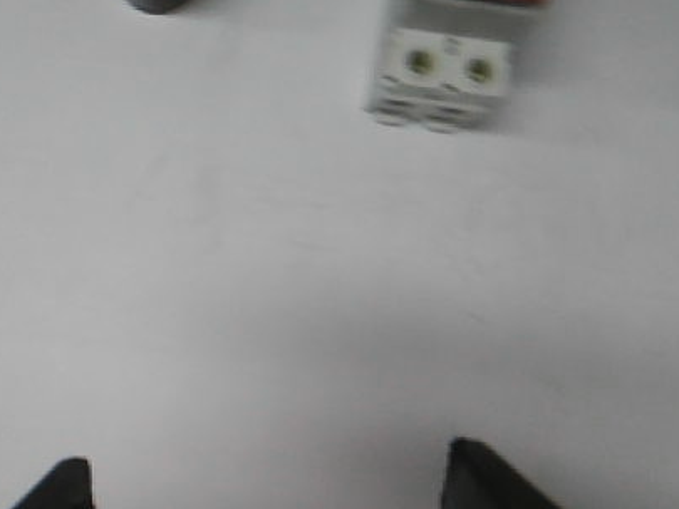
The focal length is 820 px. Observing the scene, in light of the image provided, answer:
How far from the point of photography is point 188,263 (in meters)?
0.28

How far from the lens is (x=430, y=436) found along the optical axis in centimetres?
28.2

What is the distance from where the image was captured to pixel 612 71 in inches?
11.89

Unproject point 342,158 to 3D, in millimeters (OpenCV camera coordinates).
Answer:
(1, -33, 287)

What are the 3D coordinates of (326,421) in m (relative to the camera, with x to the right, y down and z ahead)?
(-0.005, 0.056, 0.278)

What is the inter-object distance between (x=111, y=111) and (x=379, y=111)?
0.298 feet

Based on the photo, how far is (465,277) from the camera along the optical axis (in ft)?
0.95

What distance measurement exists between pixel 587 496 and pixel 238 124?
17.3 cm

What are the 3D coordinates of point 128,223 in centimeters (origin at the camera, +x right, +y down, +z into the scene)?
(-7.2, -1.1, 27.6)

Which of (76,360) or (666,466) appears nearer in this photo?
(76,360)

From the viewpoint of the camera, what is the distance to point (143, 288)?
27.4 centimetres

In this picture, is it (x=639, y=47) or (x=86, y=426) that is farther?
(x=639, y=47)

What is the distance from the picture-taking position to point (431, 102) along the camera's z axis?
0.26 metres

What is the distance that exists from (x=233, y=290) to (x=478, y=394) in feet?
0.30

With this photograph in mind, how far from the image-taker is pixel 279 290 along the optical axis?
28.0 cm

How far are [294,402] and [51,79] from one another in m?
0.14

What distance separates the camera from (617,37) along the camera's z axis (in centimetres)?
30.3

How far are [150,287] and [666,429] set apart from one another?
0.597ft

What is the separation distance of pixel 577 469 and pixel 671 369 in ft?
0.15

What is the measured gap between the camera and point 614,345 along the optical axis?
0.960 ft

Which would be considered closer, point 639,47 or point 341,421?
point 341,421
